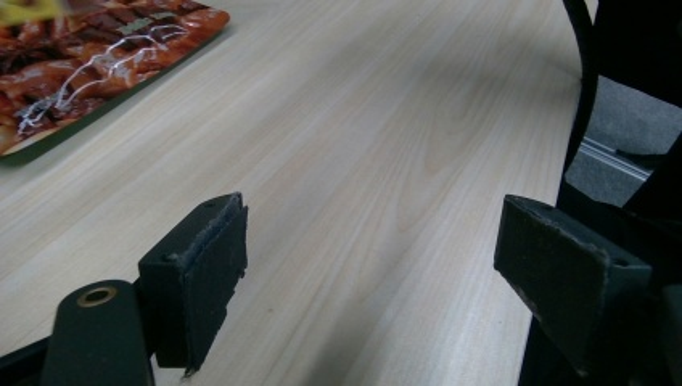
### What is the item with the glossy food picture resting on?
A pale wood-grain table

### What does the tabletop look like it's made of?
Light wood or wood-effect laminate

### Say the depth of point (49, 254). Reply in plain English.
Point (49, 254) sits about 14.0cm away.

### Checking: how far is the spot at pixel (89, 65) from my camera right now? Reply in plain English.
Its depth is about 18.9cm.

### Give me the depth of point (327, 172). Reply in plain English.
18.3cm or so.

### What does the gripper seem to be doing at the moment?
It is held open over a table with nothing between its jaws.

